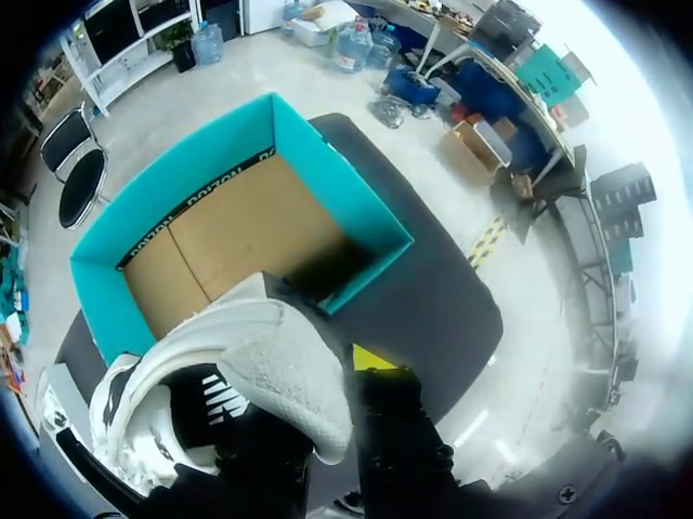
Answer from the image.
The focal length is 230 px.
the desk at <433, 304> depth value (centimeters)	41.6
viewer distance to the open shoebox at <326, 184> (centimeters)	33.0
point <474, 229> depth from viewpoint (centimeters)	140.6
farther from viewpoint point <345, 96> vs point <329, 275>	point <345, 96>
